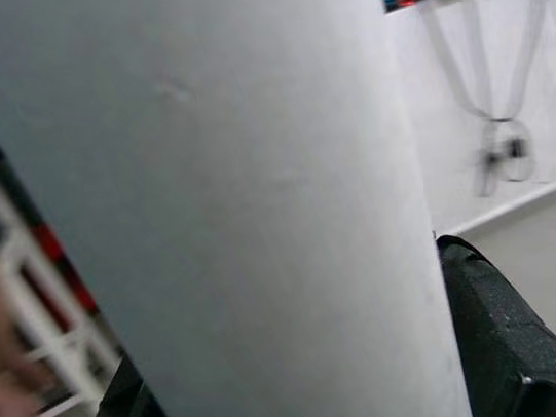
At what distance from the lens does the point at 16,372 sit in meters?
0.93

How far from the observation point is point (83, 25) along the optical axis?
0.143 feet

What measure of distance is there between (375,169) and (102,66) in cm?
3.4

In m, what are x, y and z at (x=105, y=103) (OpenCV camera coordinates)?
(-0.019, -0.012, 0.046)

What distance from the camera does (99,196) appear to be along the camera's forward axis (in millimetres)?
50

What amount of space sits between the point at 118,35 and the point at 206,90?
0.01 metres

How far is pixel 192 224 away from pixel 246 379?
0.02 m

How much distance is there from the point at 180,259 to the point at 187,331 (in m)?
0.01

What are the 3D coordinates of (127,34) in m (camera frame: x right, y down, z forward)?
(-0.016, -0.018, 0.044)

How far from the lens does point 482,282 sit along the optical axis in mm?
71

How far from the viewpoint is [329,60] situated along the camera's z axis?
0.155 ft

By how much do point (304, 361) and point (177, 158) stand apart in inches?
1.22

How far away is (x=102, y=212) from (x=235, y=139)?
19mm

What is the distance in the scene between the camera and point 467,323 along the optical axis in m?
0.07

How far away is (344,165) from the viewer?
5.0 cm

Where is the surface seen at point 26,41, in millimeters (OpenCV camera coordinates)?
(-27, -18, 45)

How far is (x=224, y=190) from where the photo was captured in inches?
1.91

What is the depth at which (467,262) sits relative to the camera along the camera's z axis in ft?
0.25
